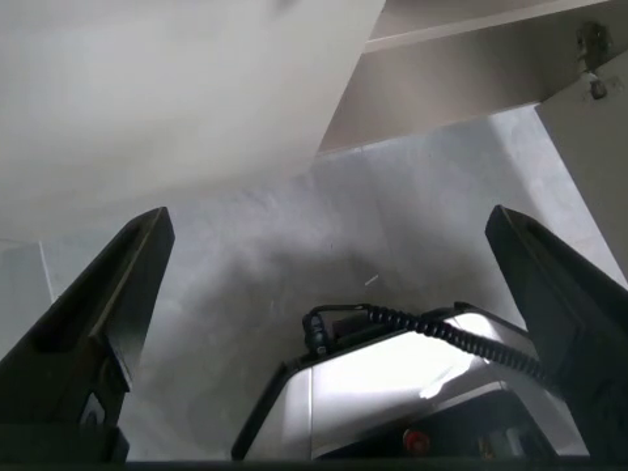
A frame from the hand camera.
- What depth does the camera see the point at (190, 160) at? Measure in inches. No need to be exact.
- ~17 inches
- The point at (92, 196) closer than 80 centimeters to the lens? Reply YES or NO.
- YES
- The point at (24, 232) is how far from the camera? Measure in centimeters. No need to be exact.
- ~52 centimeters
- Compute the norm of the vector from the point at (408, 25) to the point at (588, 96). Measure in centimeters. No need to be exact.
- ~42 centimeters
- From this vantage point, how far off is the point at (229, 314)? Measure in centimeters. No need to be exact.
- ~71 centimeters
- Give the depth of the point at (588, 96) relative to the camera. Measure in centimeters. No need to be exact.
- ~60 centimeters
